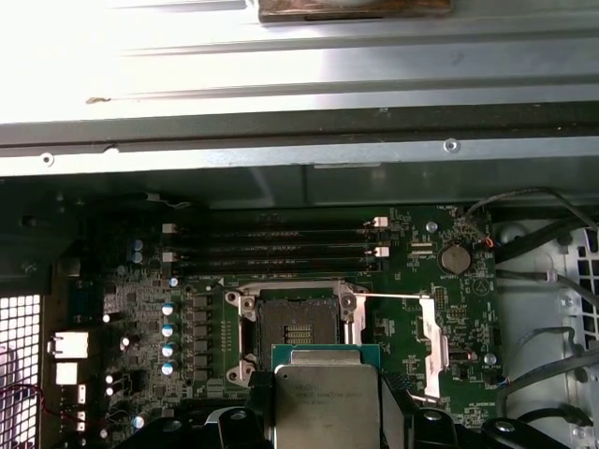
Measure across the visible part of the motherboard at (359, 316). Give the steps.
Physical size ~ 28.0 cm
Edge pixels: (110, 329), (496, 310)
Apparent size = sqrt((496 - 110)**2 + (329 - 310)**2) = 386 px
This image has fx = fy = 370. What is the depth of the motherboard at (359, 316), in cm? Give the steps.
Distance = focal length * physical size / apparent size = 370 * 28.0 / 386 = 26.8 cm
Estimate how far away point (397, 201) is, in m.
0.265
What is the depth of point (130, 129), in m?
0.126
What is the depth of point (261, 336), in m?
0.263
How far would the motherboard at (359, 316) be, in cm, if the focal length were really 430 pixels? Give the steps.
Distance = focal length * physical size / apparent size = 430 * 28.0 / 386 = 31.2 cm
